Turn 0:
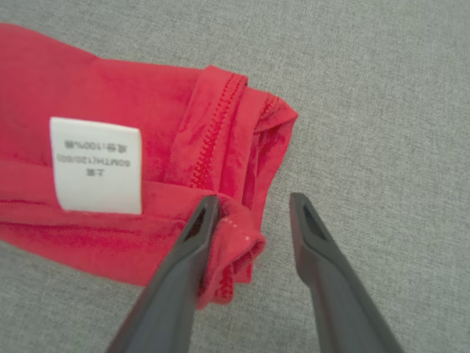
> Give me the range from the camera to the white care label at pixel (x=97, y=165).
93 mm
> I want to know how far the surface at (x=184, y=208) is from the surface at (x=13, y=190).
73 mm
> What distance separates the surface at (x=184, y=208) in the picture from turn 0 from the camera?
112 mm
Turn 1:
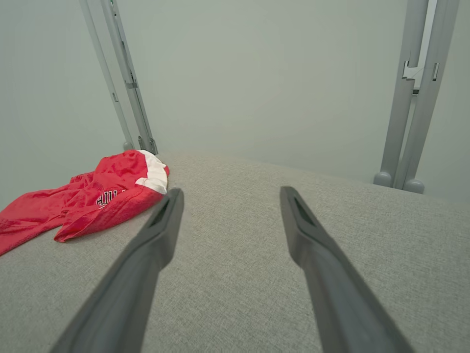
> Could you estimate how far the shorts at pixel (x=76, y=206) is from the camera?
362 mm
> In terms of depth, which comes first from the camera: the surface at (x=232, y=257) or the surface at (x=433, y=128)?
the surface at (x=232, y=257)
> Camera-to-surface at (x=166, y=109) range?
1033 mm
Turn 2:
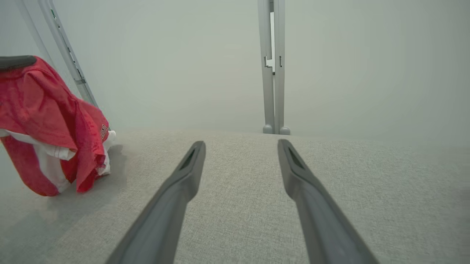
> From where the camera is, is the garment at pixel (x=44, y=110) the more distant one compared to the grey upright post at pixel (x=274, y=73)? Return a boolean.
false
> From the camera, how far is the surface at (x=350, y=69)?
556 mm
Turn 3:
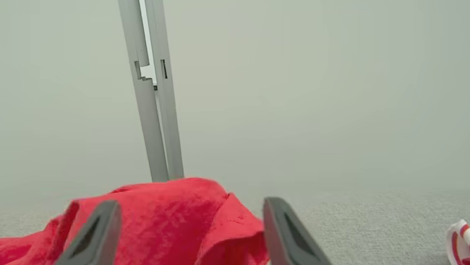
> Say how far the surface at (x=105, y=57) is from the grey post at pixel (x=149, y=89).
106 mm
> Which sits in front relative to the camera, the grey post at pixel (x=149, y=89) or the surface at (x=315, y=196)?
the surface at (x=315, y=196)
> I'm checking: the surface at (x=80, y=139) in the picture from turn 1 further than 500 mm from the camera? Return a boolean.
true
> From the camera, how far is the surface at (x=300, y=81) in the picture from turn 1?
667 mm
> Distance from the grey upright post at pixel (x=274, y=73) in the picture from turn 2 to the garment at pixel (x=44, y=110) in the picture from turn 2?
605 mm
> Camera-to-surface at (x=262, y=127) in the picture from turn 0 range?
138 mm
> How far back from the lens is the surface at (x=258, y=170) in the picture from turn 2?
301 mm
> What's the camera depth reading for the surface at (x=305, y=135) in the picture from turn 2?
706 mm
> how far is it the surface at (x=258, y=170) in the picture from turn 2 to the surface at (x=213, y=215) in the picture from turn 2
105 mm
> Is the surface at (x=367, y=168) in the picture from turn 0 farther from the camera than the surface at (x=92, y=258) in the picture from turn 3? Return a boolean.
true
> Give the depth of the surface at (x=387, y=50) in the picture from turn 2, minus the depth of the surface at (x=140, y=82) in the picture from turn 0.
353 mm
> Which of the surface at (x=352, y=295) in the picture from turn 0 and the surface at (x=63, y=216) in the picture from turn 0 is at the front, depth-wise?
the surface at (x=352, y=295) in the picture from turn 0
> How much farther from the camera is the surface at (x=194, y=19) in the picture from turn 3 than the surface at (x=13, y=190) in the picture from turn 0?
551 mm
